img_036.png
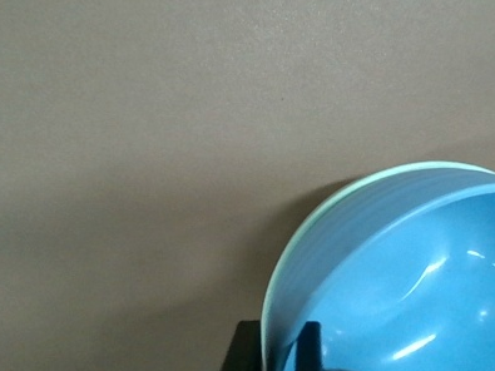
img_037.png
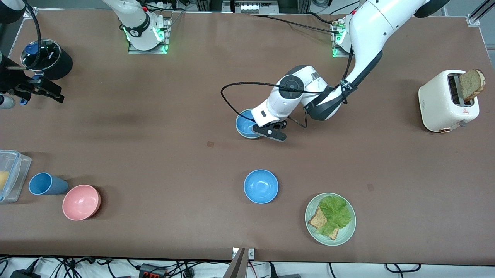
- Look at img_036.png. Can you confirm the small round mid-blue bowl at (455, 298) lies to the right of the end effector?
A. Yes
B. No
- A
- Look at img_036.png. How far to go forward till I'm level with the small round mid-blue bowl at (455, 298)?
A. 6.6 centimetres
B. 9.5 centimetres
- A
